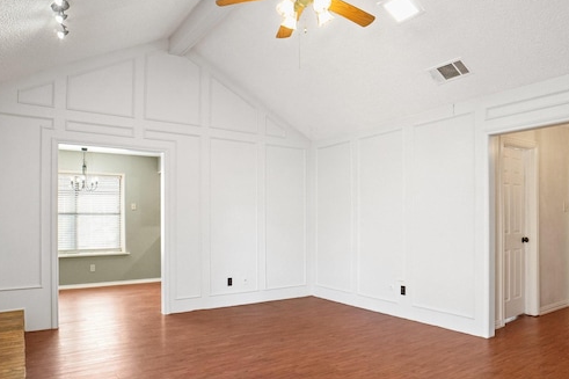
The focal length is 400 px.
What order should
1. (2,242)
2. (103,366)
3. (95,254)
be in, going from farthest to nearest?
(95,254) > (2,242) > (103,366)

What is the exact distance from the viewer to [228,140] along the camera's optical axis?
19.5 feet

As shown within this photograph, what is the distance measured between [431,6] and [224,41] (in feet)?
8.50

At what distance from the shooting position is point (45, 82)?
459 cm

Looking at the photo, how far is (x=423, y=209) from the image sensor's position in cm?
504

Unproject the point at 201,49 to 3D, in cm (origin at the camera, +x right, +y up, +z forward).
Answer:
(-116, 192, 555)

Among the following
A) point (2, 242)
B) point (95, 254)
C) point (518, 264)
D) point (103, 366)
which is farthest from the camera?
point (95, 254)

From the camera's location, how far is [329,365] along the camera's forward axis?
345cm

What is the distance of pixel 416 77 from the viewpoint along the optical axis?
4541mm

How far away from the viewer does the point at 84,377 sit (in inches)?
122

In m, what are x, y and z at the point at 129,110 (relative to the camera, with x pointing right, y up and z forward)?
(-2.02, 1.02, 5.14)

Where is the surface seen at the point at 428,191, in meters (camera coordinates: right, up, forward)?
(1.75, -0.04, 5.01)

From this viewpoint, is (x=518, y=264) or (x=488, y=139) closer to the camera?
(x=488, y=139)

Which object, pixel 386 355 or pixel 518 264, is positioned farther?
pixel 518 264

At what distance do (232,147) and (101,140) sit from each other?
184 centimetres

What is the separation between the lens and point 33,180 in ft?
14.6

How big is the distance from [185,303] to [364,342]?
2.51 m

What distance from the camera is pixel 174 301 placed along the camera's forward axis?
5263 mm

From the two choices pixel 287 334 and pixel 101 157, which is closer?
pixel 287 334

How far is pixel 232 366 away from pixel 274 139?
379cm

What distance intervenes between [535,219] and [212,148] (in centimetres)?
447

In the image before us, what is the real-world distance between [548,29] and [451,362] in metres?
2.93

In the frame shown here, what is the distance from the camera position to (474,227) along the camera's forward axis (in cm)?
452
